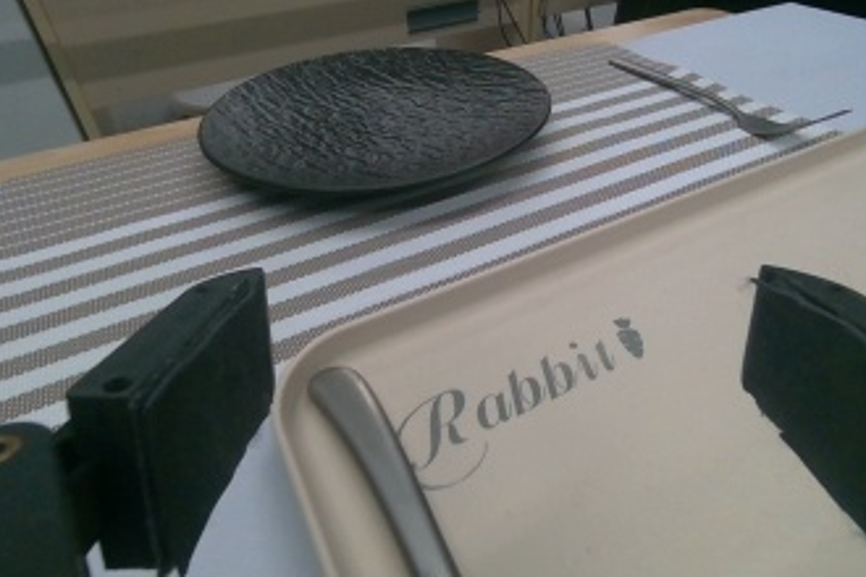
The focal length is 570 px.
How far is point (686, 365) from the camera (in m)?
0.197
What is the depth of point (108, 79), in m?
1.239
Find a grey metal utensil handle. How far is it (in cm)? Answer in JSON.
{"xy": [339, 389], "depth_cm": 18.9}
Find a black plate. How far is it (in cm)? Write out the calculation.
Pixel: (363, 121)
Edges: (199, 134), (550, 105)
Span in the image = √((550 - 199)² + (134 - 105)²) = 352 px
Real span ≈ 19.9 cm
Distance from the camera = focal length · real span / span in the image = 570 · 19.9 / 352 = 32.2 cm
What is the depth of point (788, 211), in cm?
27.0
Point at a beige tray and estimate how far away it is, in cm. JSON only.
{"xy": [636, 478], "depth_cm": 16.4}
